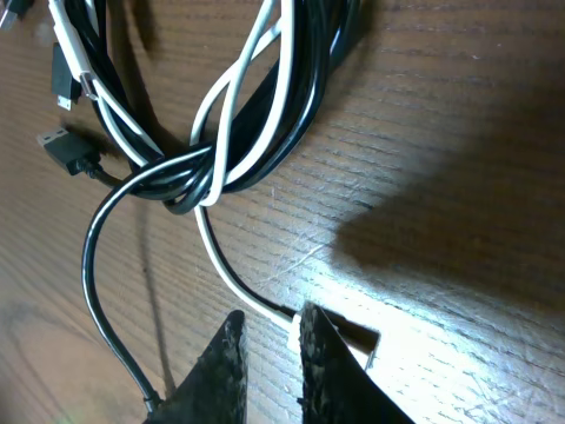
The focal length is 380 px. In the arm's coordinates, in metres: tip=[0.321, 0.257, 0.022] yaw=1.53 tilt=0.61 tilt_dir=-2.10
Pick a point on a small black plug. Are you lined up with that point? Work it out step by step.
Small black plug: pixel (71, 151)
Spot straight below the gripper: (317, 307)
Offset right in the image ≈ -0.104 m
Offset up in the image ≈ 0.049 m
Image right, in the arm's axes = (cos(yaw), sin(yaw)) = (cos(1.53), sin(1.53)) = (0.041, 0.999)
Image up, in the arm's axes = (-sin(yaw), cos(yaw)) = (-0.999, 0.041)
Move = offset right * image right + offset up * image up = -0.104 * (0.041, 0.999) + 0.049 * (-0.999, 0.041) = (-0.053, -0.102) m
Target = tip + move = (0.321, 0.257) + (-0.053, -0.102) = (0.268, 0.155) m
Distance to move = sqrt((-0.053)^2 + (-0.102)^2) = 0.115 m
Lined up (within 0.02 m)? 0.115 >= 0.02, so no
